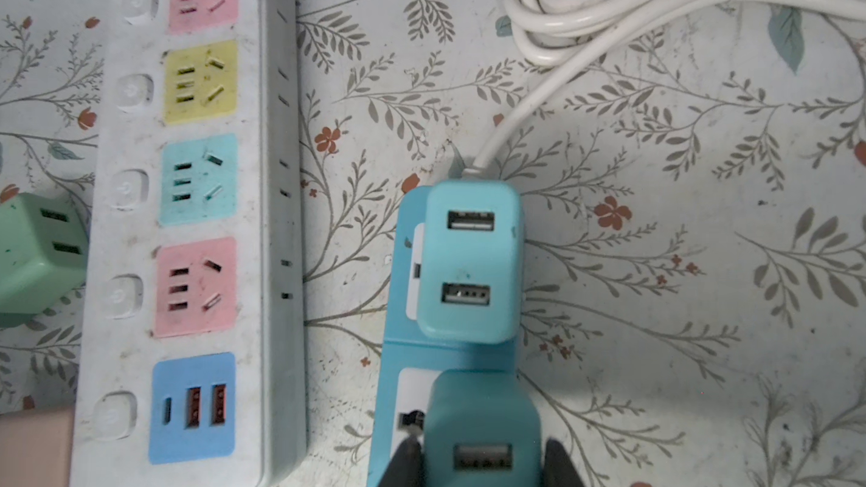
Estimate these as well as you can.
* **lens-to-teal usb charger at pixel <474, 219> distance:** 11 centimetres
